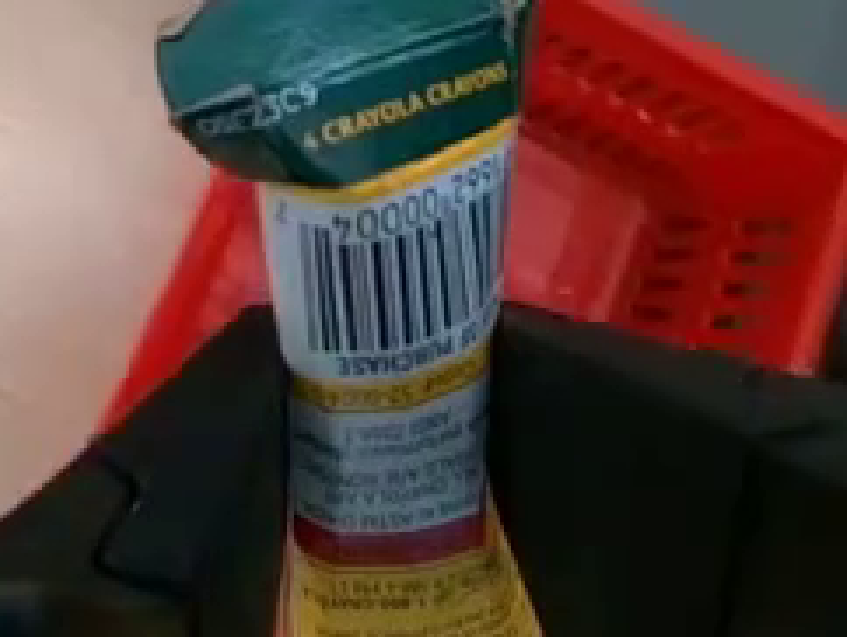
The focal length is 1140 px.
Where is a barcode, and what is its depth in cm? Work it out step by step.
Position in the image: (400, 288)
Opposite edges: (307, 293), (497, 260)
Size in the image = sqrt((497 - 307)**2 + (293 - 260)**2) = 193 px
Physical size ~ 1.6 cm
Distance from the camera = focal length * physical size / size in the image = 1140 * 1.6 / 193 = 9.5 cm
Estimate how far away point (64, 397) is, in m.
0.229
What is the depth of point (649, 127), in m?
0.225
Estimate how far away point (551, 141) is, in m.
0.244
